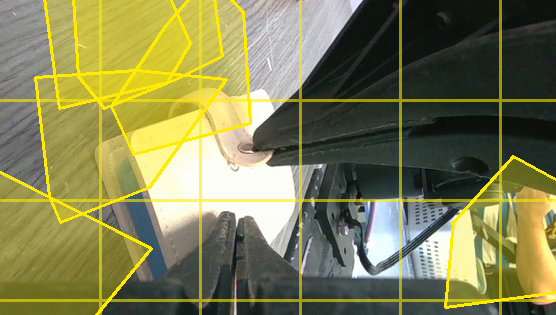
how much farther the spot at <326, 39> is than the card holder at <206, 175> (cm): 26.8
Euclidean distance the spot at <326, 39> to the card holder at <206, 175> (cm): 30.8
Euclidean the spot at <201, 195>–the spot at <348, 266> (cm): 23.6
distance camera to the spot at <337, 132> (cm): 13.0
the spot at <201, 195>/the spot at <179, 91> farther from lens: spot at <179, 91>
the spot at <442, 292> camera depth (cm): 3.5
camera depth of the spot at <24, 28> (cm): 10.0
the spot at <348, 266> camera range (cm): 33.8
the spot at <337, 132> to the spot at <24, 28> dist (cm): 9.8
